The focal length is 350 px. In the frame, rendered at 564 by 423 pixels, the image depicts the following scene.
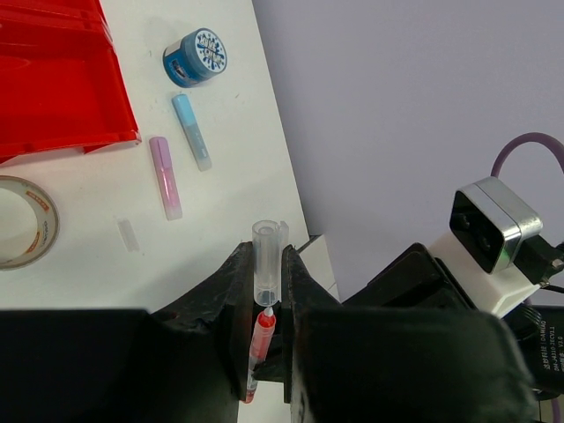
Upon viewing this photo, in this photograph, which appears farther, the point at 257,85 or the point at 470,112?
the point at 257,85

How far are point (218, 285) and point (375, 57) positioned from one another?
0.663 meters

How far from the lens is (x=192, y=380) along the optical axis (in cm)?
5.7

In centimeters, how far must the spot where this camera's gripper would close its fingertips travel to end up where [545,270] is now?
14.5

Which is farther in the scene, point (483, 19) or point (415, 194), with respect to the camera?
point (415, 194)

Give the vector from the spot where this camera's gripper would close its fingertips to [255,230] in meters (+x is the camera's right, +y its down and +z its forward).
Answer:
(-0.005, -0.010, -0.007)

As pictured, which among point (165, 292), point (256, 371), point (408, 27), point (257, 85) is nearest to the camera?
point (256, 371)

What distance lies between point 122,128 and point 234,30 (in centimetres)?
34.9

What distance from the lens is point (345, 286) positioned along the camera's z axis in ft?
2.780

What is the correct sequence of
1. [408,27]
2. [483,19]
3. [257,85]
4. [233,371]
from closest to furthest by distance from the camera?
[233,371] → [483,19] → [408,27] → [257,85]

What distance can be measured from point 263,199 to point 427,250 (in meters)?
0.471

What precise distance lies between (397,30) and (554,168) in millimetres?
351

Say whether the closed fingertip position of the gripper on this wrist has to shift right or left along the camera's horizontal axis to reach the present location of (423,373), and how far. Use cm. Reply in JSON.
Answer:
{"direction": "right", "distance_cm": 1.9}

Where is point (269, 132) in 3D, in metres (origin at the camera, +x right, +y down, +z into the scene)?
(-0.026, -0.167, 0.705)

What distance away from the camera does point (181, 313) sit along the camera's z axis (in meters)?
0.075

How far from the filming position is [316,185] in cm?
79.7

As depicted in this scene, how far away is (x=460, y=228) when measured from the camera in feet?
0.684

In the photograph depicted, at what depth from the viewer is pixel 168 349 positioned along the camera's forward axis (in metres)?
0.047

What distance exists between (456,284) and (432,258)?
0.021m

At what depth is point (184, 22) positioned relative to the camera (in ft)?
1.791

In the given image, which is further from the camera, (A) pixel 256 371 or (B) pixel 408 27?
(B) pixel 408 27

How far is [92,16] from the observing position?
13.68 inches

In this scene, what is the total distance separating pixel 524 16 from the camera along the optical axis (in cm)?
52.1

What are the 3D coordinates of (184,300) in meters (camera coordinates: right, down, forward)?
(-0.024, 0.021, 0.086)

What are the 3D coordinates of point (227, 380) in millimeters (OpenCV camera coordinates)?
(-12, 37, 78)

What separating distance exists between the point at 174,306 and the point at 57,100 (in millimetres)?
406

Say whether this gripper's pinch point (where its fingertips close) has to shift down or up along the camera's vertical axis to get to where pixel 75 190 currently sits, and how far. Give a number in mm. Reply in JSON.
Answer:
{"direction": "up", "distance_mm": 44}
